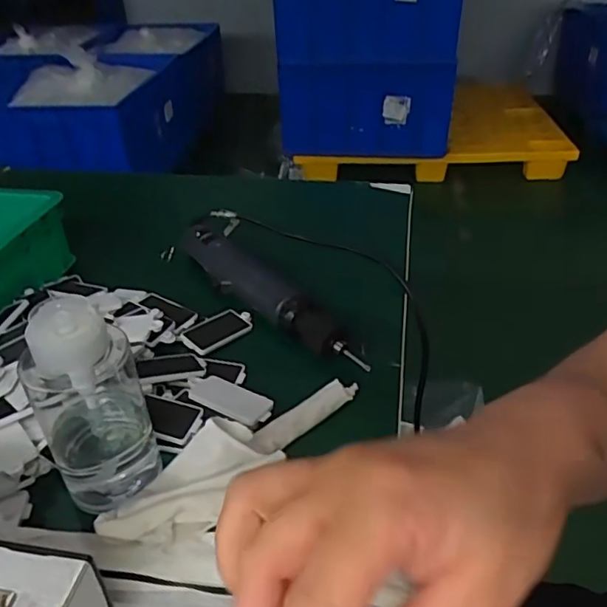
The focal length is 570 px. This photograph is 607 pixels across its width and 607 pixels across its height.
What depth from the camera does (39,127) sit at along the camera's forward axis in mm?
1726

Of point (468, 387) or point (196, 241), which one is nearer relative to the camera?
point (196, 241)

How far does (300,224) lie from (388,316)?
0.29 meters

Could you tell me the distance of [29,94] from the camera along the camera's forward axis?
210.6cm

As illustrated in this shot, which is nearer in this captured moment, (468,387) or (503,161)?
(468,387)

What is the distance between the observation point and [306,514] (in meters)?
0.19

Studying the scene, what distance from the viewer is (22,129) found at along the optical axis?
1.74 meters

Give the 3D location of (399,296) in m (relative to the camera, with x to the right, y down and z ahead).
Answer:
(0.094, -0.007, 0.563)

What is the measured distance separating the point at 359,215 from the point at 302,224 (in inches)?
3.14

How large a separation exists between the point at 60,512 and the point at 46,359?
120 millimetres

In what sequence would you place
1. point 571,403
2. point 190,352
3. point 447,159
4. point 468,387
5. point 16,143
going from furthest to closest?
point 447,159 → point 16,143 → point 468,387 → point 190,352 → point 571,403

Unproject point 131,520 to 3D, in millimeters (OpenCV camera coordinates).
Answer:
(-101, 128, 336)

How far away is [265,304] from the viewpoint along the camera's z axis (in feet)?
1.68

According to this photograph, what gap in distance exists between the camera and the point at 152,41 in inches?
90.89

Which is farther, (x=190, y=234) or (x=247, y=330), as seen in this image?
(x=190, y=234)

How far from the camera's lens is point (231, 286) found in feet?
1.75

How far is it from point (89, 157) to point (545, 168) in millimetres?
1646

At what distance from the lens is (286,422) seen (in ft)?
1.36

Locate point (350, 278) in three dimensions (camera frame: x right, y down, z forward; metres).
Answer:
(0.046, -0.024, 0.561)

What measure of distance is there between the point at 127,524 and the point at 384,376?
221 mm

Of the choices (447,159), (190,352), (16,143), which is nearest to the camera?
(190,352)

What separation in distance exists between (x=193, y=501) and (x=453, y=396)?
69.4 cm

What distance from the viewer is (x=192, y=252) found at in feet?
1.89
